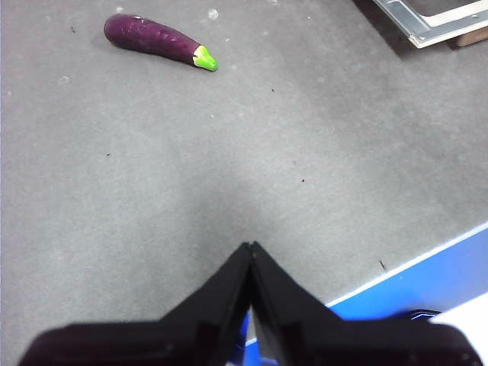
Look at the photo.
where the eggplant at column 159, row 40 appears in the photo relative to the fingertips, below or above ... above
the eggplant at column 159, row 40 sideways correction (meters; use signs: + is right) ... -0.12
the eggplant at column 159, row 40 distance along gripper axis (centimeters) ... 38
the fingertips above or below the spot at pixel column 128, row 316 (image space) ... above
